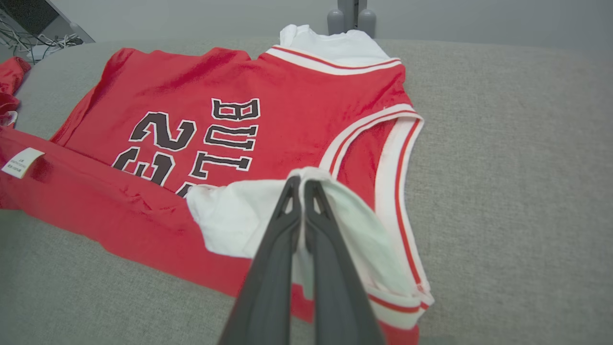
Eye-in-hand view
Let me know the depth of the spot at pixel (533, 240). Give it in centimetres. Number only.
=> 14.9
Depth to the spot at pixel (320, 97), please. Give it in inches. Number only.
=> 9.1
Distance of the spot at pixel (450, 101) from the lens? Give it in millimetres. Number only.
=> 212
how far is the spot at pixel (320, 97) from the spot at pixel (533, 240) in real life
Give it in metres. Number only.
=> 0.198
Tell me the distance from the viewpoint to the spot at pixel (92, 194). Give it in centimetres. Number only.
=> 22.0
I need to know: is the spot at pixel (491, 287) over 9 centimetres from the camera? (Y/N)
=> Y.
